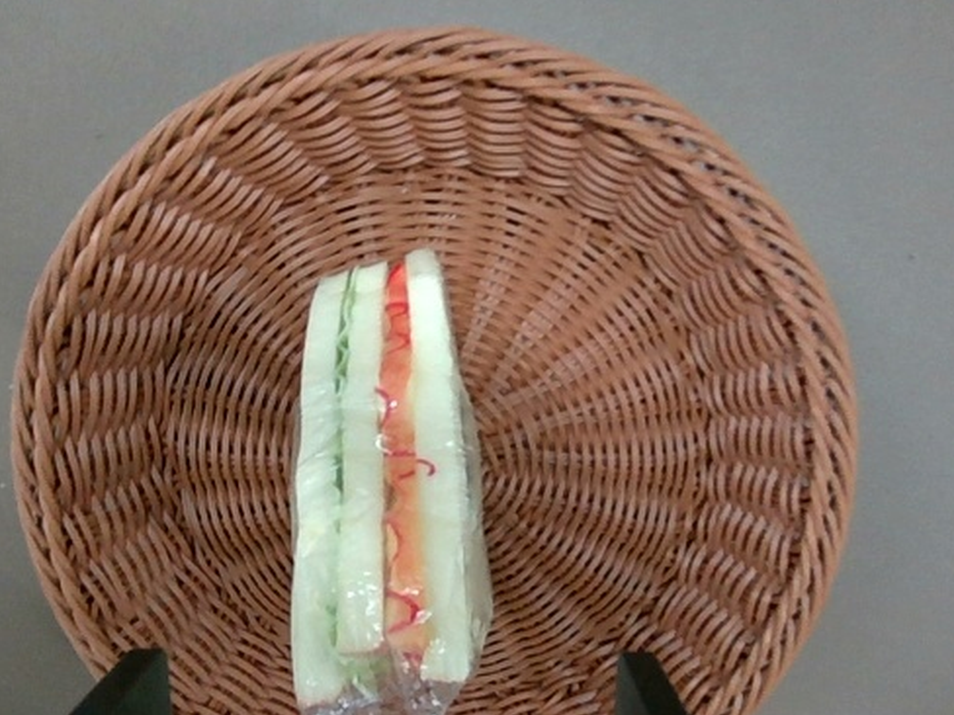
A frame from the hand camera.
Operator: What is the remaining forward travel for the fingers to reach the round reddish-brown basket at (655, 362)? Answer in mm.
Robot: 137 millimetres ahead.
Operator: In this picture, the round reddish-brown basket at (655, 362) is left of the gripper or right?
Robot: Should be right.
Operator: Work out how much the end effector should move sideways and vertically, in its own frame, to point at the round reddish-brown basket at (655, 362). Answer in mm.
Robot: It's 90 millimetres right and 53 millimetres up.
